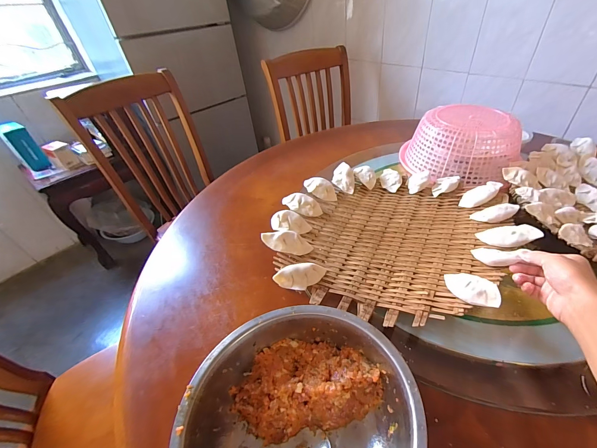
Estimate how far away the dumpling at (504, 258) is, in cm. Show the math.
Edge pixels: (471, 250), (529, 252)
Real size ≈ 8.4 cm
Size in the image = sqrt((529 - 471)^2 + (252 - 250)^2) = 58 px
Focal length ≈ 280 px
Distance = focal length * real size / size in the image = 280 * 8.4 / 58 = 40.6 cm
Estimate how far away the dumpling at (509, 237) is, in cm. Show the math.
Edge pixels: (477, 238), (543, 233)
Real size ≈ 10.2 cm
Size in the image = sqrt((543 - 477)^2 + (238 - 233)^2) = 66 px
Distance = focal length * real size / size in the image = 280 * 10.2 / 66 = 43.3 cm
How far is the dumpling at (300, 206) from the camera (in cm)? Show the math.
Edge pixels: (286, 196), (321, 214)
Real size ≈ 7.5 cm
Size in the image = sqrt((321 - 286)^2 + (214 - 196)^2) = 39 px
Distance = focal length * real size / size in the image = 280 * 7.5 / 39 = 53.8 cm
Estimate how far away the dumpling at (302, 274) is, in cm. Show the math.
Edge pixels: (272, 276), (323, 276)
Real size ≈ 7.5 cm
Size in the image = 323 - 272 = 51 px
Distance = focal length * real size / size in the image = 280 * 7.5 / 51 = 41.2 cm
